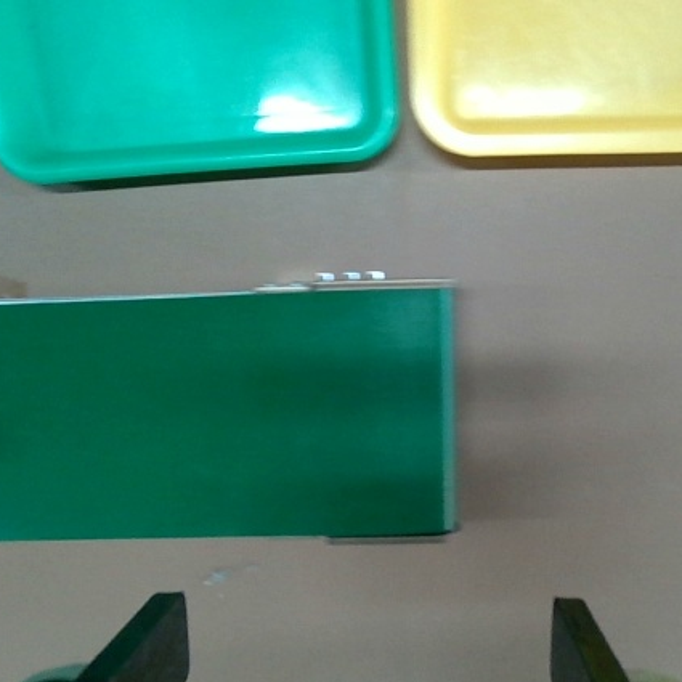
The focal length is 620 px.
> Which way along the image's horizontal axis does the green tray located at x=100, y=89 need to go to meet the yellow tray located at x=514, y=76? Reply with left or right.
Right
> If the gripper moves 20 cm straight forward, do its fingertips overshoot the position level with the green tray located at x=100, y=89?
No
